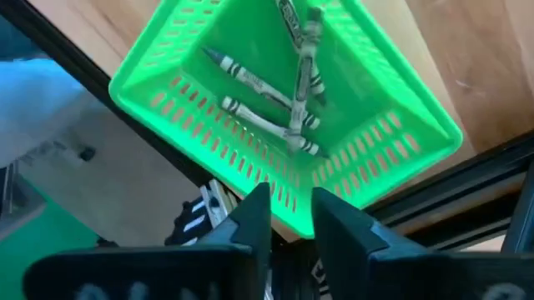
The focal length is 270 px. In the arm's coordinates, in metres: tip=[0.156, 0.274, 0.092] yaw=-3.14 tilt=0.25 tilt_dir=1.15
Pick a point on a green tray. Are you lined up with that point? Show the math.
Green tray: at (284, 125)
Going straight down, the gripper lands at: (301, 111)
Gap right in the image ≈ -0.011 m
Gap up in the image ≈ -0.019 m
Image right, in the arm's axes = (cos(yaw), sin(yaw)) = (cos(-3.14), sin(-3.14)) = (-1.000, -0.002)
Image up, in the arm's axes = (-sin(yaw), cos(yaw)) = (0.002, -1.000)
Move = gap right × image right + gap up × image up = -0.011 × (-1.000, -0.002) + (-0.019) × (0.002, -1.000) = (0.011, 0.019) m
Target = tip + move = (0.156, 0.274) + (0.011, 0.019) = (0.167, 0.293) m
Distance to move = √(0.011² + 0.019²) = 0.022 m
Lined up (within 0.02 m)? 0.022 ≥ 0.02, so no
